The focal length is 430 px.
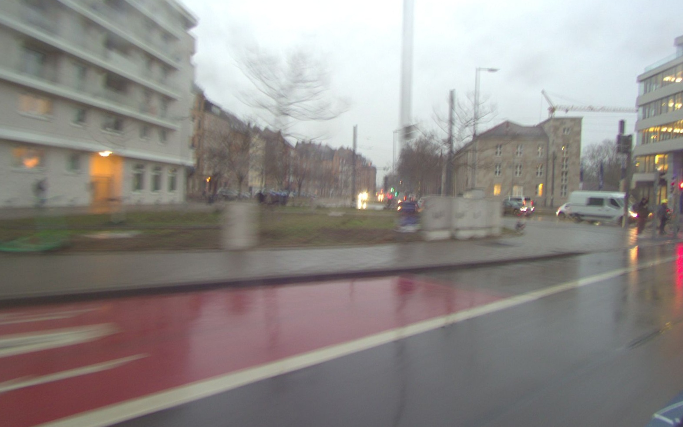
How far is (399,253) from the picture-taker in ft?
35.9

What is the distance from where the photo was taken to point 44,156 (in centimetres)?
2612

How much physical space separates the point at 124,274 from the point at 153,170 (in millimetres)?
33907

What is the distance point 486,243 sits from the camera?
1382 centimetres

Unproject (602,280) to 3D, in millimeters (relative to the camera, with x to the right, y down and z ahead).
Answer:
(4986, 1239, 8564)

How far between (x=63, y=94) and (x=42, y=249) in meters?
21.9

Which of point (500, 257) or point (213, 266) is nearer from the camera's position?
point (213, 266)

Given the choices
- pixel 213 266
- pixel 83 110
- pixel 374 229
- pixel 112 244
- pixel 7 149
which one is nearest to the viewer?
pixel 213 266

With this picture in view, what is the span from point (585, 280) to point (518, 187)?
77.5 meters

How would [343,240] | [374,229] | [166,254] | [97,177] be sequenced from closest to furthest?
[166,254] < [343,240] < [374,229] < [97,177]

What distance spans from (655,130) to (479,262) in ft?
276

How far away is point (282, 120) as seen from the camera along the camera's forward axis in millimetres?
12378

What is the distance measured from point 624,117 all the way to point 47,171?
38135mm

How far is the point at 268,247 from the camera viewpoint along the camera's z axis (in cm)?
1074

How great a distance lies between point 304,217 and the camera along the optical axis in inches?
941

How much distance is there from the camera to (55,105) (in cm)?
2604

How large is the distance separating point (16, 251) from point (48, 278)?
9.33 feet

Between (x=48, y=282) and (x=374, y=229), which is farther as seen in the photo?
(x=374, y=229)

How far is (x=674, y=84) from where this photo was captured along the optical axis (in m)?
60.2

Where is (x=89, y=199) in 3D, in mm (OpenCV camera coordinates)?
(-20377, -1107, 34056)

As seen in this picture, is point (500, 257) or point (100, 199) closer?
point (500, 257)

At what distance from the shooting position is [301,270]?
8.34 meters

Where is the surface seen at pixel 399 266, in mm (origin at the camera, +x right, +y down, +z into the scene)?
(1241, 1080, 9350)
